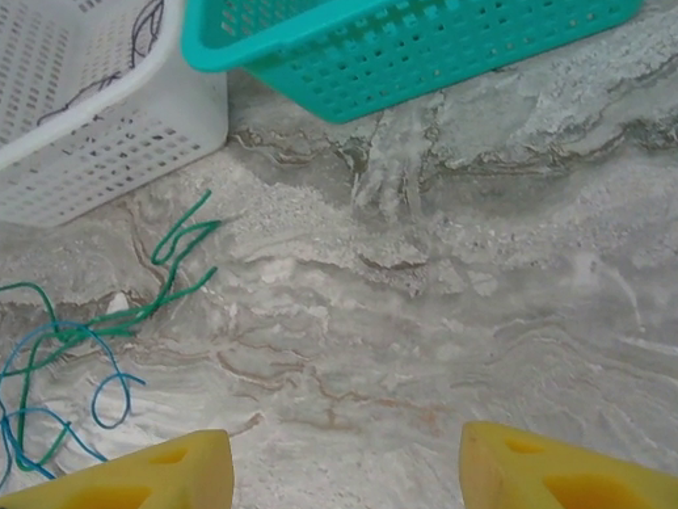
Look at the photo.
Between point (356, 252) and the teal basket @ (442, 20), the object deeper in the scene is point (356, 252).
